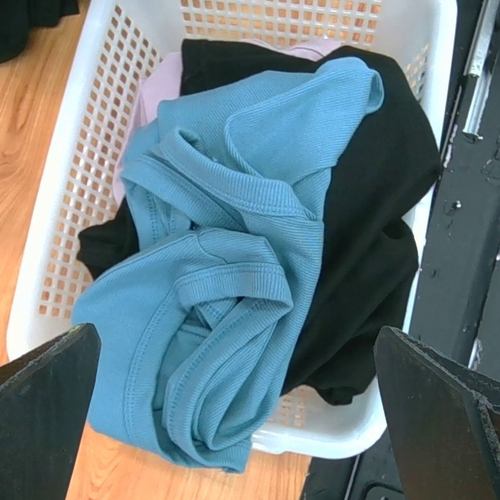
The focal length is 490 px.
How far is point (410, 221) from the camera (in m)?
0.319
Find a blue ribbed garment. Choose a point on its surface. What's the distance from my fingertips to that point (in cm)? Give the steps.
Where the fingertips would meet: pixel (236, 340), depth: about 14.9 cm
Blue ribbed garment: pixel (196, 308), depth: about 31.2 cm
Forward = object depth - fingertip depth = 31.2 - 14.9 = 16.3 cm
Right of the fingertips: about -2.6 cm
Down from the fingertips: about 0.0 cm
Total distance = sqrt(forward^2 + right^2 + down^2) = sqrt(16.3^2 + (-2.6)^2 + 0.0^2) = 16.5 cm
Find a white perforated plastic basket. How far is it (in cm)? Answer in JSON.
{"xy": [136, 29], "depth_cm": 41.0}
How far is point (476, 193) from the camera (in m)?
0.423
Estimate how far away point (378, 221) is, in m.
0.298
